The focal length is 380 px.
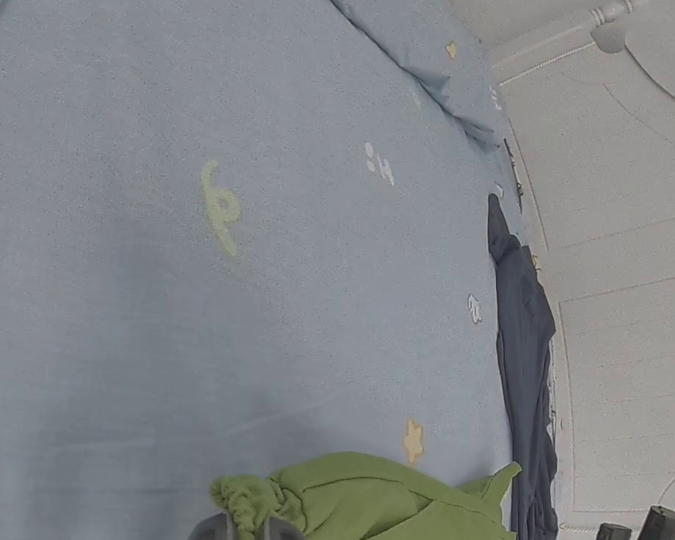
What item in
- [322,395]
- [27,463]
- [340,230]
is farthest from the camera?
[340,230]

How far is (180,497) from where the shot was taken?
0.13 metres

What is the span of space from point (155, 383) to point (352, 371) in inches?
5.37

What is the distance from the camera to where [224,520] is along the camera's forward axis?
2.99 inches

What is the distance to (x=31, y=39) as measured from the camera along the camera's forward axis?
4.93 inches

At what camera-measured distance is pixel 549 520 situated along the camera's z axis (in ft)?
1.85

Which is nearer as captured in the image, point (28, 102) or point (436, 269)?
point (28, 102)

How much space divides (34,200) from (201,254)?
7.8 cm

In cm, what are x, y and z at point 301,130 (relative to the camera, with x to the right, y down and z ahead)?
(-2.3, -10.1, 27.1)

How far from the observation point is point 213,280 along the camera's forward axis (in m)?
0.17

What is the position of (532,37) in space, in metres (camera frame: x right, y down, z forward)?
(0.631, -0.724, 1.087)

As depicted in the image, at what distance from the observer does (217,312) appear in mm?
170

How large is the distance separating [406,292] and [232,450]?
21.3cm

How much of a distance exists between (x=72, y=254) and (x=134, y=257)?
0.03 metres

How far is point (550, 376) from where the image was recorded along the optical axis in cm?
84.9

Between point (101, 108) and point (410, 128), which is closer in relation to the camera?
point (101, 108)

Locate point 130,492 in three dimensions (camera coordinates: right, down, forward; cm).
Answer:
(-7.4, 8.3, 11.2)

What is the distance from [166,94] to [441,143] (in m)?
0.45

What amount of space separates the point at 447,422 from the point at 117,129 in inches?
13.63

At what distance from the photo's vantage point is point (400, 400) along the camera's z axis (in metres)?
0.28

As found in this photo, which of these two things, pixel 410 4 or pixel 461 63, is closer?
pixel 410 4

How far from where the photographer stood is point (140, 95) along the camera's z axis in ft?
0.55

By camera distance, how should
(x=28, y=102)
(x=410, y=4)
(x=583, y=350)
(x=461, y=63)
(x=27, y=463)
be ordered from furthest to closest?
(x=583, y=350)
(x=461, y=63)
(x=410, y=4)
(x=28, y=102)
(x=27, y=463)
